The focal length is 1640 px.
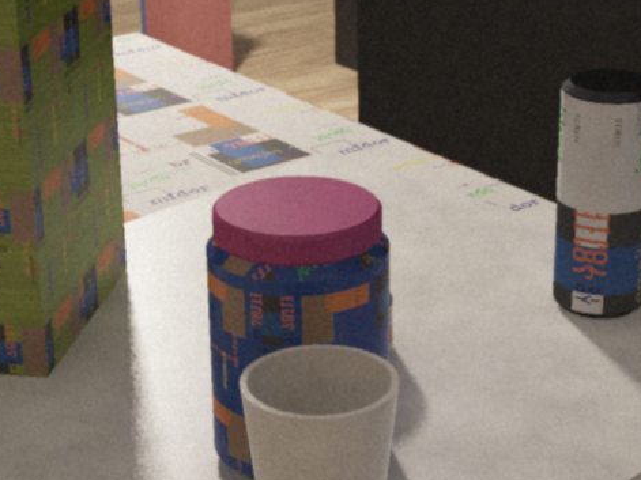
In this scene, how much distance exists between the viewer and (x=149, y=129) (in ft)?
4.093

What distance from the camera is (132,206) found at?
110.3 cm

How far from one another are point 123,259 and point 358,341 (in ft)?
0.939

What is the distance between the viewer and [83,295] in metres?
0.919

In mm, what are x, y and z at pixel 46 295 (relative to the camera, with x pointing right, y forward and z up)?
(-142, 860, -29)

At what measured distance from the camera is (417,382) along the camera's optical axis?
33.78 inches

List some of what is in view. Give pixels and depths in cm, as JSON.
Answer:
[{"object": "cup", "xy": [320, 460], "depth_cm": 65.4}, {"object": "box", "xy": [18, 142], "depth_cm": 81.9}, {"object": "can", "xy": [604, 192], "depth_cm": 89.2}]

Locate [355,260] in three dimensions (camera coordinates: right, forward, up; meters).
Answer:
(0.016, 0.728, -0.009)

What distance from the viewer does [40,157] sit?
0.837m

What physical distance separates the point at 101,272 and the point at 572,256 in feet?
0.881

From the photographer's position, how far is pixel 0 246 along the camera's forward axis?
2.769 ft

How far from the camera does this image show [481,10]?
1.508 meters

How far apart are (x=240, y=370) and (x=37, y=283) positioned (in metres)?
0.155

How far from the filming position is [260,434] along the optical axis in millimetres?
661

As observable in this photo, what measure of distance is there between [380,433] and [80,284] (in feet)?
0.986
